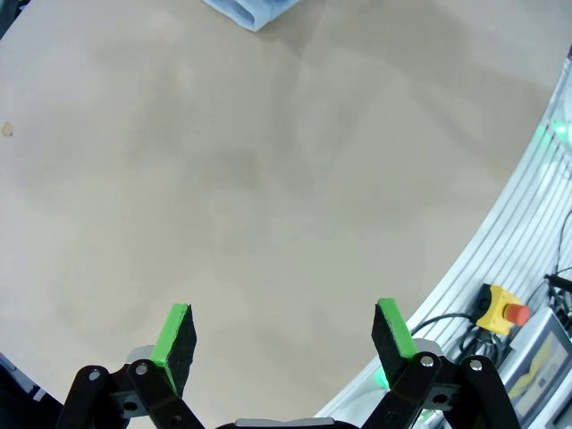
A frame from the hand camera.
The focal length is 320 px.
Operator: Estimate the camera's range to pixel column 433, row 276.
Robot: ~35.3 centimetres
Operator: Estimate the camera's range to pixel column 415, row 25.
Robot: ~30.5 centimetres
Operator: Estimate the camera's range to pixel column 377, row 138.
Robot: ~31.8 centimetres
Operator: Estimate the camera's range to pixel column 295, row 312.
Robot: ~33.1 centimetres
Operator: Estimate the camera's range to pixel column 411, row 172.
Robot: ~32.9 centimetres
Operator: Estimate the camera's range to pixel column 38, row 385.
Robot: ~29.3 centimetres
